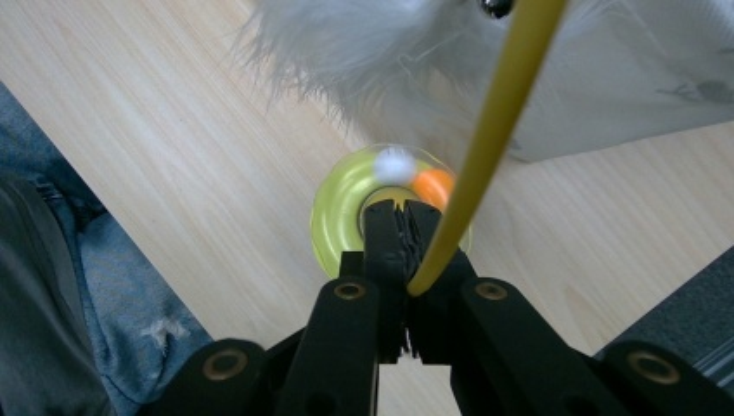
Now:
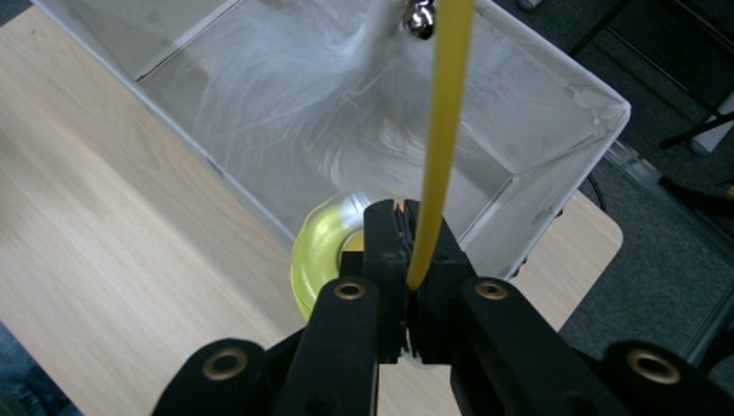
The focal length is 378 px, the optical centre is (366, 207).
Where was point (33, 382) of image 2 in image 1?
[56, 177]
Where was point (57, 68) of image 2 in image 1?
out of view
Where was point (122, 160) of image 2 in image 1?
out of view
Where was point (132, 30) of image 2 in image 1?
out of view
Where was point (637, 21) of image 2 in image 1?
out of view
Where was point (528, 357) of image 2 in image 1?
on the gripper
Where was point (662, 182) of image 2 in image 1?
out of view
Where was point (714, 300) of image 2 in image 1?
out of view
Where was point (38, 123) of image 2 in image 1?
out of view
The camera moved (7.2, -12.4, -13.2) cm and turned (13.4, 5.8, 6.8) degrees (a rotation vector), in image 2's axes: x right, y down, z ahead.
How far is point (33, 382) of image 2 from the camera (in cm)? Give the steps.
Match in image 1: (56, 177)
Lens distortion: small
With the camera's turn undone = (56, 177) rotated by (-13.4, -5.8, -6.8) degrees = (-18, 311)
Disparity in y = 311 - 382 = -71 px
Pixels from centre = 311 - 207 = 104 px
Depth = (focal length · move down - pixels from centre · move ahead) / disparity = (378 · (-12.4) - 104 · (-13.2)) / (-71) = (-4687.2 - (-1372.8)) / (-71) = -3314.4 / (-71) = 46.7 cm
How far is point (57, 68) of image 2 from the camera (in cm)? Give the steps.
Match in image 1: out of view, so can't triangulate
Depth ≈ 49.2 cm
